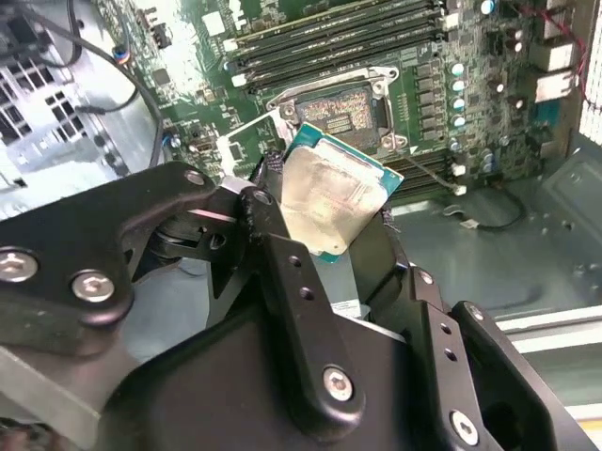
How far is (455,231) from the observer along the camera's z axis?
12.00 inches

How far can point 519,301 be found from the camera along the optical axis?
0.234 meters

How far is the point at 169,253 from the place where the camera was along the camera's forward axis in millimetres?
99

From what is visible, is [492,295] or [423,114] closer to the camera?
[492,295]

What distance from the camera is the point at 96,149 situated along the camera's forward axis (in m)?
0.247

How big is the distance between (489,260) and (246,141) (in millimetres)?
209

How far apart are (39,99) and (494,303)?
348mm

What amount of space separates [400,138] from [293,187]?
19.0cm

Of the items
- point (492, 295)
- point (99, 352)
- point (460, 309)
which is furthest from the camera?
point (492, 295)

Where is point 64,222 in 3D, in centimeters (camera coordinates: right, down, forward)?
(-4.3, 0.0, 6.8)

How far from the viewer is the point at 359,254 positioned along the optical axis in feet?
0.491

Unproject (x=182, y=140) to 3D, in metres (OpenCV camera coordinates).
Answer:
(-0.098, -0.070, 0.311)

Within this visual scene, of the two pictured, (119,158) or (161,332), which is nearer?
(161,332)

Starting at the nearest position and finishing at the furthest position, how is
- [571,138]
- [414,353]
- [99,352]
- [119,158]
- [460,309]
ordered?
[99,352] < [414,353] < [460,309] < [571,138] < [119,158]

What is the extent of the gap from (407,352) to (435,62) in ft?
0.809

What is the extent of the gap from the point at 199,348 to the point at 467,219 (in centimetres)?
29.3

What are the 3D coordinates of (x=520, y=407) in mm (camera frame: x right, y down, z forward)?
(52, 43, 87)

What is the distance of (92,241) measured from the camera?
6.8cm

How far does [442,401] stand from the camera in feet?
0.228

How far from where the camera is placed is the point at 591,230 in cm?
23.0

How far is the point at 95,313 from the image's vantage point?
5.7 cm

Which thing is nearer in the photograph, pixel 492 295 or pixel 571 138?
pixel 492 295

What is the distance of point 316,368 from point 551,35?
0.950 feet
